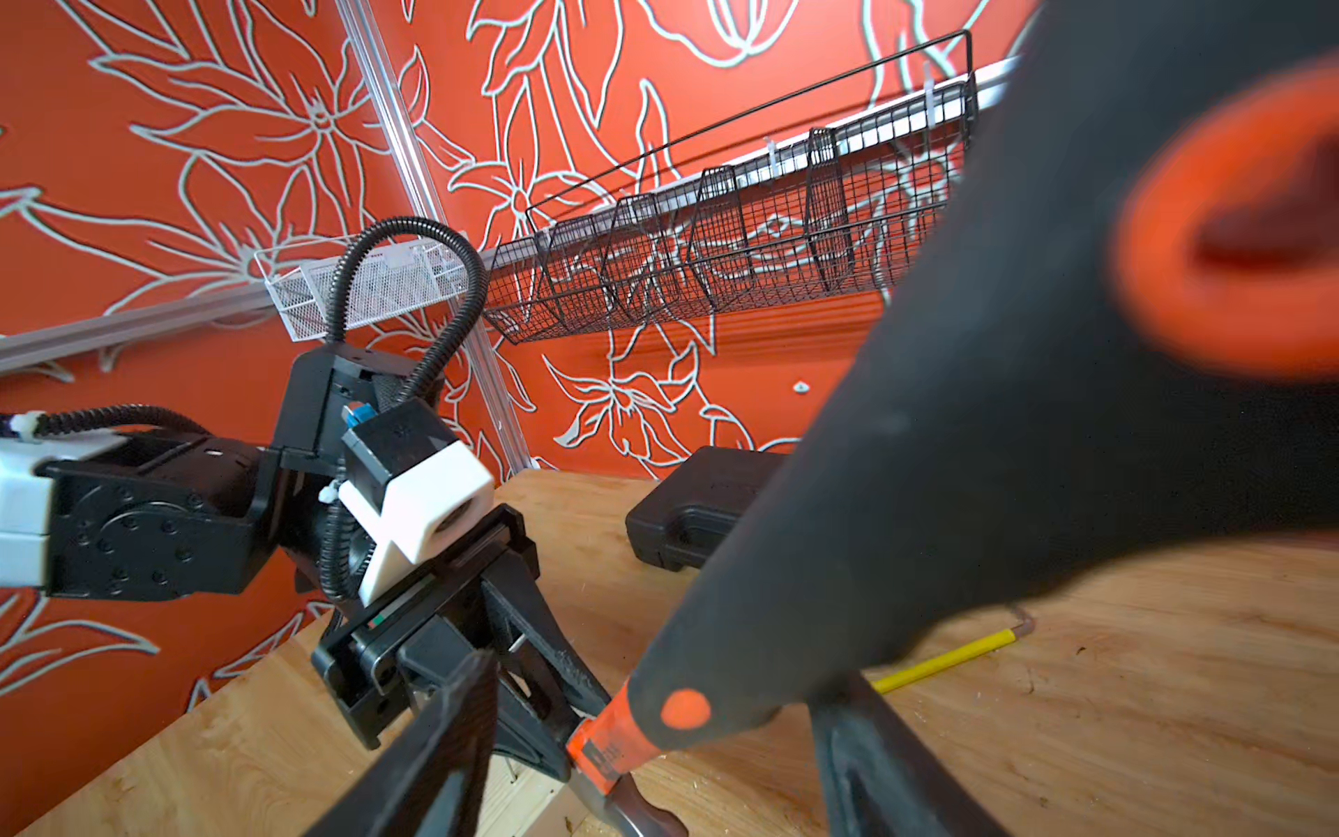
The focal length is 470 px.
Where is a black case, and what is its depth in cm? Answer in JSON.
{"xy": [685, 515], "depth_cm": 55.2}
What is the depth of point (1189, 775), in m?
0.276
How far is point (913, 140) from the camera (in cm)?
44.3
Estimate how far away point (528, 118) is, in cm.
67.2
